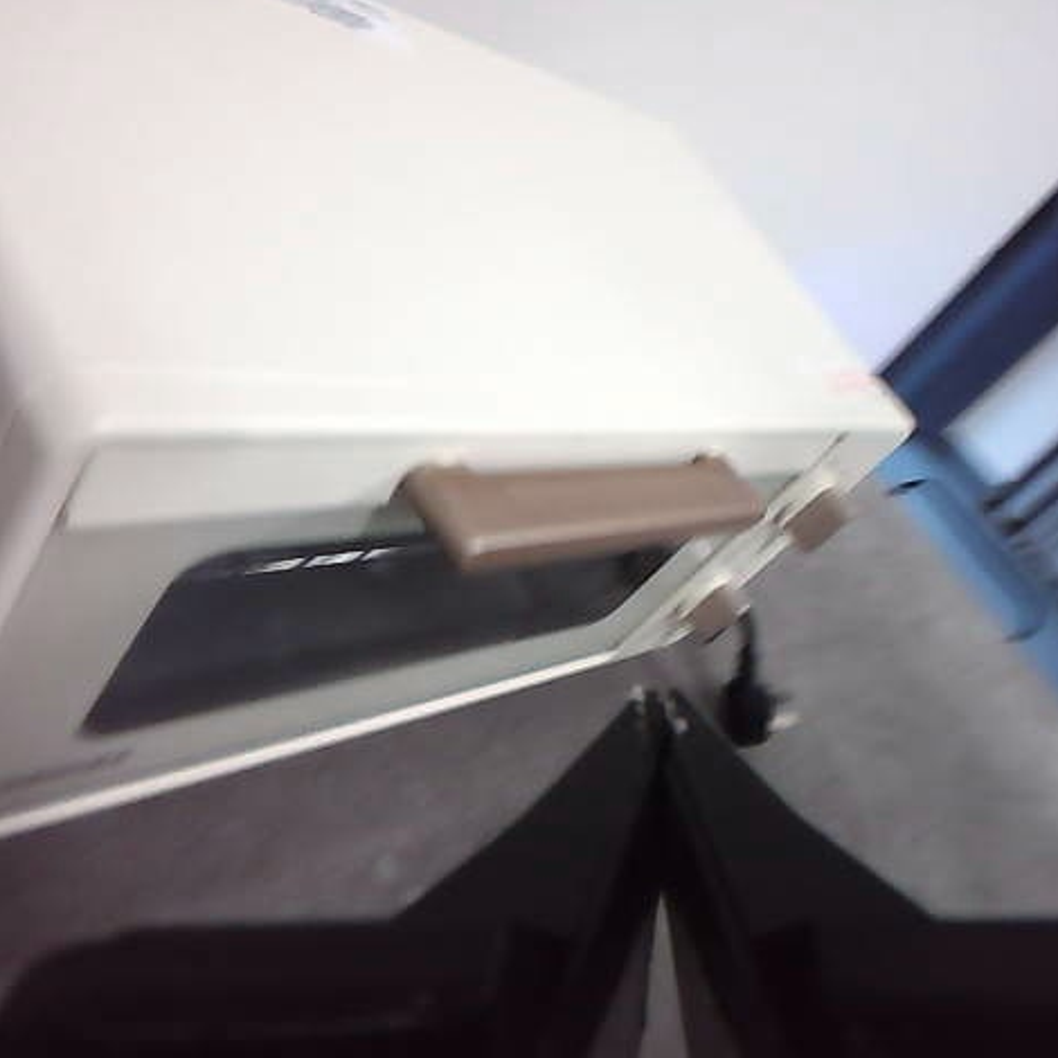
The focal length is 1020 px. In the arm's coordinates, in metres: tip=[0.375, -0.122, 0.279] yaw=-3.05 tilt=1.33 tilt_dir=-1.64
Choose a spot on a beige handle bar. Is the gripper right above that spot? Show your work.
Beige handle bar: pixel (581, 509)
Spot straight below the gripper: (437, 996)
Error right in the image ≈ 0.019 m
Error up in the image ≈ 0.145 m
Image right, in the arm's axes = (cos(yaw), sin(yaw)) = (cos(-3.05), sin(-3.05)) = (-0.996, -0.091)
Image up, in the arm's axes = (-sin(yaw), cos(yaw)) = (0.091, -0.996)
Move = error right × image right + error up × image up = 0.019 × (-0.996, -0.091) + 0.145 × (0.091, -0.996) = (-0.006, -0.146) m
New position = tip + move = (0.375, -0.122) + (-0.006, -0.146) = (0.369, -0.268) m
Distance to move = √((-0.006)² + (-0.146)²) = 0.146 m
Lined up (within 0.02 m)? 0.146 ≥ 0.02, so no
